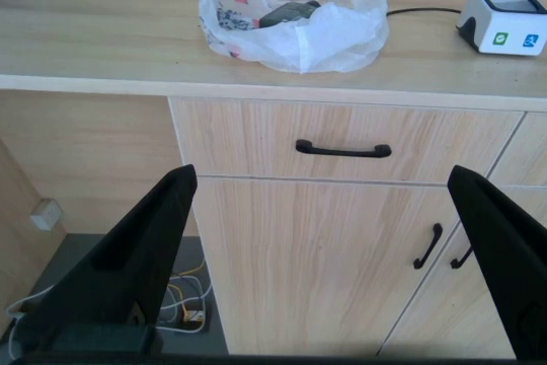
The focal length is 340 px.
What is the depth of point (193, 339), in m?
1.110
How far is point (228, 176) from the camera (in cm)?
50.3
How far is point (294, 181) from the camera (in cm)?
51.1
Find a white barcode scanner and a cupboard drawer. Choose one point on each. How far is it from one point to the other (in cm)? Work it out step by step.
White barcode scanner: pixel (504, 26), depth: about 48.6 cm
Cupboard drawer: pixel (238, 135), depth: about 45.1 cm
Offset in the image plane: about 41.1 cm
Depth offset = 48.6 - 45.1 = 3.5 cm
Distance = sqrt(offset in the image plane^2 + depth offset^2) = sqrt(41.1^2 + 3.5^2) = 41.2 cm
